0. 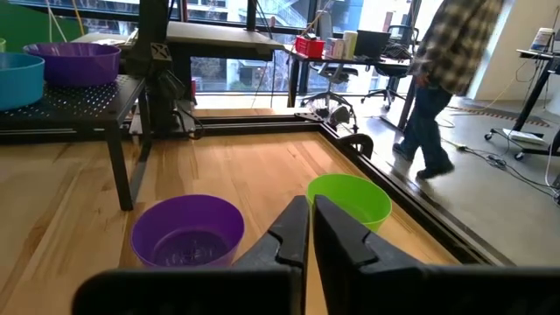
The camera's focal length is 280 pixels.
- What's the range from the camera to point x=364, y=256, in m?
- Around 0.062 m
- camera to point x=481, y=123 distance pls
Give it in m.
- Around 3.822 m
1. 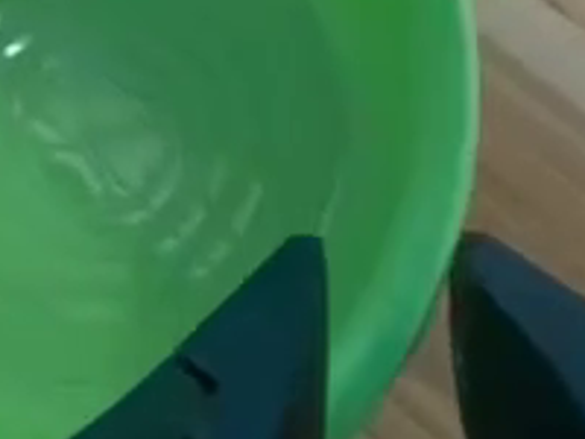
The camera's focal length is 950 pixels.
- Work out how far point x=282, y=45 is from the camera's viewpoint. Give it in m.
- Around 0.140 m
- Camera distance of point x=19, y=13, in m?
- Around 0.146 m
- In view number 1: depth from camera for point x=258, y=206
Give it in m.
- Around 0.142 m
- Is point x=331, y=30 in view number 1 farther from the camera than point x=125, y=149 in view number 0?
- No
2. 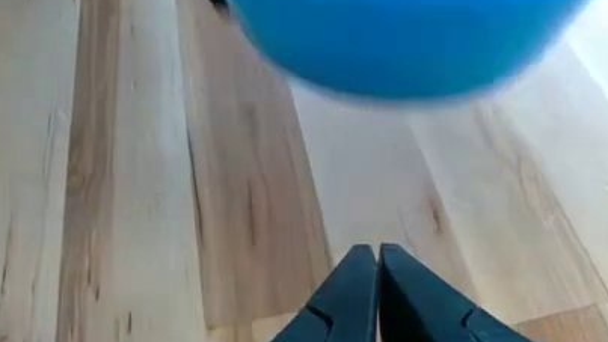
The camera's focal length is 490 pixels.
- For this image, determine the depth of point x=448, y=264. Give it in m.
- Around 0.162 m
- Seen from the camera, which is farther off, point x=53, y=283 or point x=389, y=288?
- Point x=53, y=283
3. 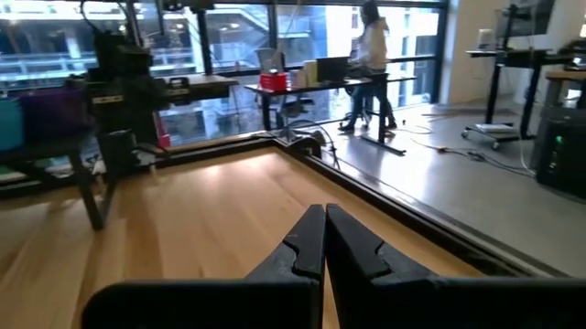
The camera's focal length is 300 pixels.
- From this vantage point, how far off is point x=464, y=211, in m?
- Around 2.073 m
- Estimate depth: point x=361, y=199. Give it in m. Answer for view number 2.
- Around 0.177 m
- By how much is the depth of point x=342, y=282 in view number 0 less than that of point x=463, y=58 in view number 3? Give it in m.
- 4.796 m
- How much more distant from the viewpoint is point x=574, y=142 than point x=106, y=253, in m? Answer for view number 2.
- Around 0.026 m
